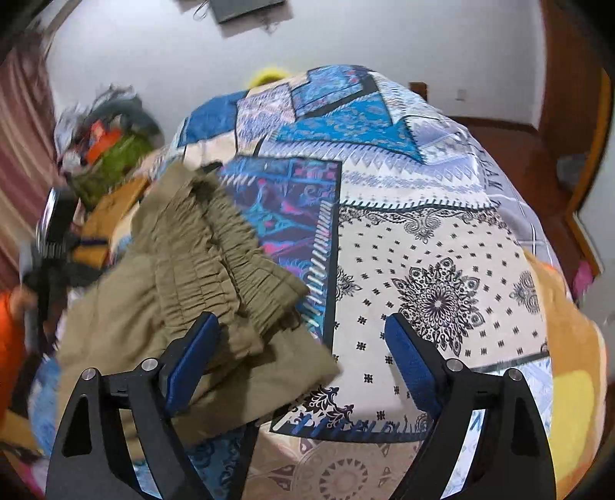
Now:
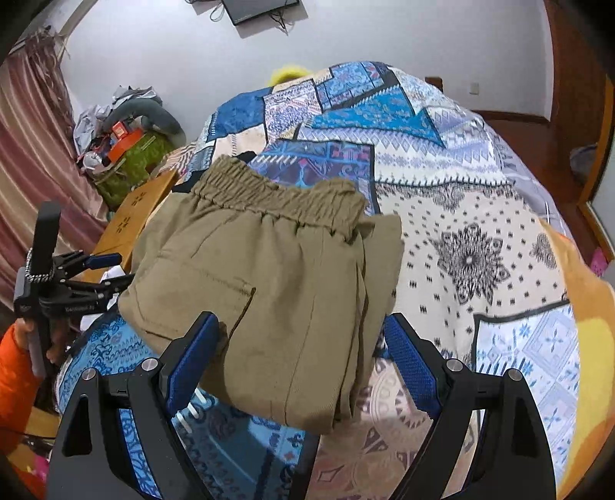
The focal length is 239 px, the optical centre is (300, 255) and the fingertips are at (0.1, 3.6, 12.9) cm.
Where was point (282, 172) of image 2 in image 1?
[239, 195]
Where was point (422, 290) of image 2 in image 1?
[373, 350]
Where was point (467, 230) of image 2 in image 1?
[440, 266]
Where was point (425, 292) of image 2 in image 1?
[377, 352]
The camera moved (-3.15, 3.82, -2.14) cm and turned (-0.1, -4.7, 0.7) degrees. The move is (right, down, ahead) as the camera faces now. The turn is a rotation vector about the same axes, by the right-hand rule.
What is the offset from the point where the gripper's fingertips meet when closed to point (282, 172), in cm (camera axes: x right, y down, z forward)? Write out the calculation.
Match in image 1: (239, 195)
Lens distortion: too large to triangulate
Depth ≈ 33.2 cm
Right of the camera ≈ -2.7 cm
Down from the camera ≈ -12.0 cm
From the fingertips = (right, down, depth) - fingertips = (-2.7, -12.0, 33.2) - (0.1, 3.6, 12.9) = (-2.8, -15.6, 20.3) cm
Would the fingertips close on that exact spot? no
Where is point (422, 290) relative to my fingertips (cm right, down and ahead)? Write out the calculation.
Match in image 1: (373, 350)
Lens distortion: too large to triangulate
Depth ≈ 16.4 cm
Right of the camera ≈ 9.3 cm
Down from the camera ≈ 2.7 cm
From the fingertips = (right, down, depth) - fingertips = (9.3, 2.7, 16.4) - (0.1, 3.6, 12.9) = (9.2, -0.9, 3.5) cm
Would the fingertips close on that exact spot? no
